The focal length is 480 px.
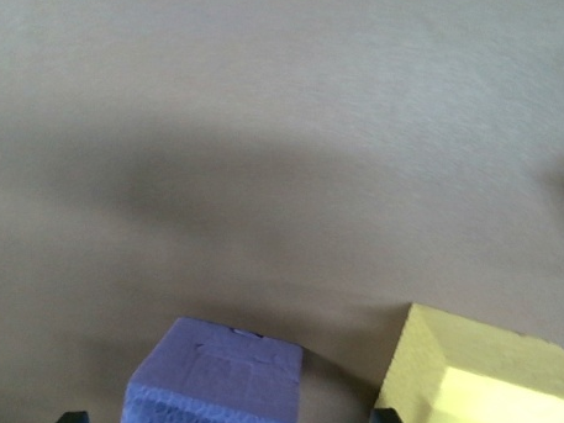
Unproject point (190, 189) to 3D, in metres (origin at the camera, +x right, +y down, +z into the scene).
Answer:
(-0.038, -0.009, 0.200)

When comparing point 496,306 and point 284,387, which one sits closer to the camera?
point 284,387

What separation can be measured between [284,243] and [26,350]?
0.13 m

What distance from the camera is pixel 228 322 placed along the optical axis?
0.684 feet

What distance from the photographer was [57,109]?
0.20 meters

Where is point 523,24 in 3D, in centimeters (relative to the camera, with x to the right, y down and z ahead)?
(8.9, -6.9, 18.2)

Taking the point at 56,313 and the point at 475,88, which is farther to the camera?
the point at 56,313

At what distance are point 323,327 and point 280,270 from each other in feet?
0.10

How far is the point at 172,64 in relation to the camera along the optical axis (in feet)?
0.64

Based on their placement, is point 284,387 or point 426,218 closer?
point 284,387

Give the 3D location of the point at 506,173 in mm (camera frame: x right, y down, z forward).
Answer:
(87, -15, 190)

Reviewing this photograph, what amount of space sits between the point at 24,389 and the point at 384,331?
17.4 centimetres

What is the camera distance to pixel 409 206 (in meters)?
0.20

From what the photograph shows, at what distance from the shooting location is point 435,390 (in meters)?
0.14

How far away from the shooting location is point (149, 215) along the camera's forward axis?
0.20m

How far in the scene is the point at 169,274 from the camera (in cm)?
20.7

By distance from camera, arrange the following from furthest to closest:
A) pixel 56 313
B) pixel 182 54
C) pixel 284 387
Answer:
pixel 56 313, pixel 182 54, pixel 284 387

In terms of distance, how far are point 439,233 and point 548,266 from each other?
1.78 inches

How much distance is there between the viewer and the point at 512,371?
0.507ft

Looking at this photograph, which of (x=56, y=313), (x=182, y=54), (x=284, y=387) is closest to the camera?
(x=284, y=387)

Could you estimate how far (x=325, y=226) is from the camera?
198 mm

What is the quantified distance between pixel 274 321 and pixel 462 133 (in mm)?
108

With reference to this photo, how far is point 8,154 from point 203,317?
0.11 meters
